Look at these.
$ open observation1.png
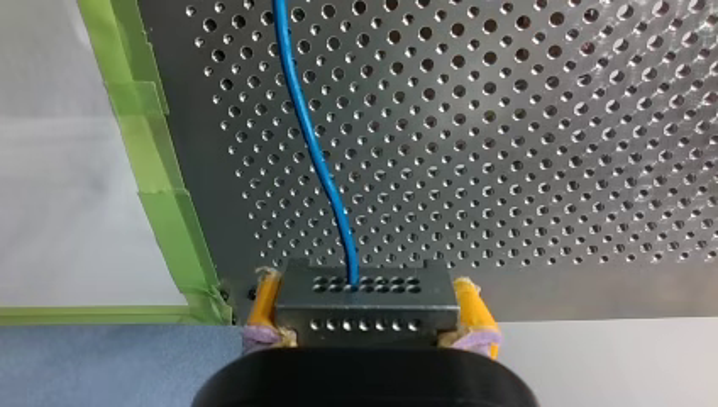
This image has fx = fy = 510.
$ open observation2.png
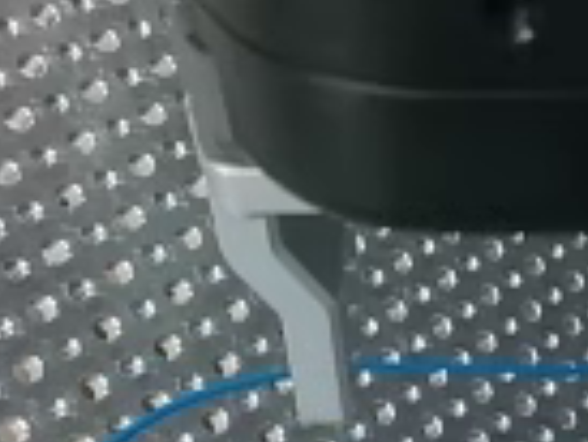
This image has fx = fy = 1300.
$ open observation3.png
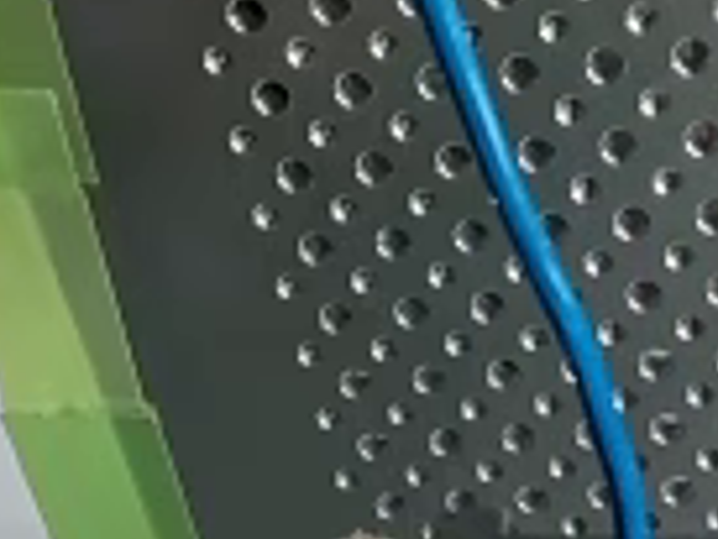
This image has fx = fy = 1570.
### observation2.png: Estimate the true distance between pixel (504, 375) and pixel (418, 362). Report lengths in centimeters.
Measured in 3D, the distance from pixel (504, 375) to pixel (418, 362) is 4.1 cm.

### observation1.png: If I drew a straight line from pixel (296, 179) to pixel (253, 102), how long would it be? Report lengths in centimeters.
The Euclidean distance from pixel (296, 179) to pixel (253, 102) measures 6.7 cm.

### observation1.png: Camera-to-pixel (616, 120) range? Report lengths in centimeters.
The distance from the camera to pixel (616, 120) is 34.5 cm.

